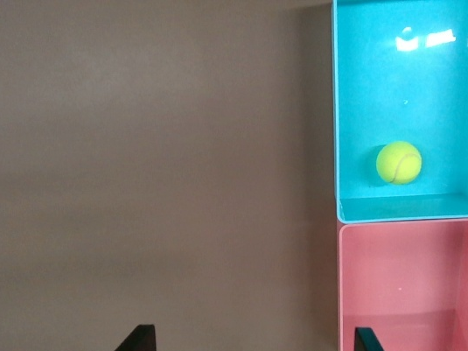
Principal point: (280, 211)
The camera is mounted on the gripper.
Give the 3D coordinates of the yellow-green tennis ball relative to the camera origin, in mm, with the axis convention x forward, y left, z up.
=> (498, -175, 76)
